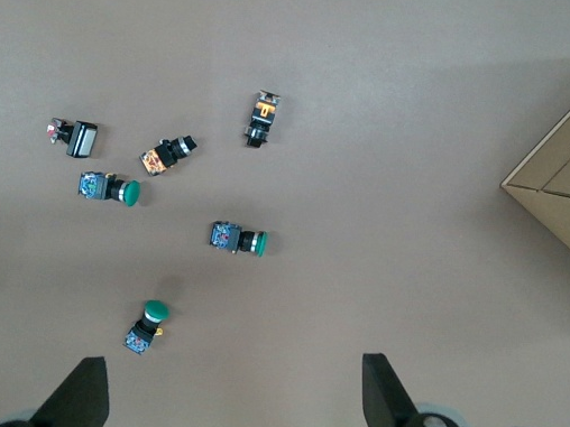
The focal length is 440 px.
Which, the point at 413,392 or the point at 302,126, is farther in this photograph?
the point at 413,392

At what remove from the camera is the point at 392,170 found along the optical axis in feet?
2.08

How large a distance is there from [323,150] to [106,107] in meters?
0.32

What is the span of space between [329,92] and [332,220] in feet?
0.60

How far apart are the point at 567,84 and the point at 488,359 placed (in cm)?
42.2

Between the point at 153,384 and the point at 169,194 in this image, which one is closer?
the point at 169,194

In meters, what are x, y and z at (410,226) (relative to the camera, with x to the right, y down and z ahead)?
(0.184, 0.020, 0.650)

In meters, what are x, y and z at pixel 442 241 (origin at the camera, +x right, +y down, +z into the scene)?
(0.233, 0.041, 0.655)

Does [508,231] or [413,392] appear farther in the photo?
[413,392]

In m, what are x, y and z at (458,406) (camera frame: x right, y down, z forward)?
(0.274, 0.306, 0.704)

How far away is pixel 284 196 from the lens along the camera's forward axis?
0.64 meters

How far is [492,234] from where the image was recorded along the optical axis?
65.6 cm

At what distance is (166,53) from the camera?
0.59 m

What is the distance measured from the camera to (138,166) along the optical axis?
2.042 ft

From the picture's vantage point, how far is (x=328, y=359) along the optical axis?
685 millimetres

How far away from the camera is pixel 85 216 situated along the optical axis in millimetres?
634

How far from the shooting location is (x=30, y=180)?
2.039 ft

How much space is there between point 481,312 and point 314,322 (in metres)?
0.26

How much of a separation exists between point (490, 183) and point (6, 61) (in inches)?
28.28

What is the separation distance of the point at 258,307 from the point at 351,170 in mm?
249

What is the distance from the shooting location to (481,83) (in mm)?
616
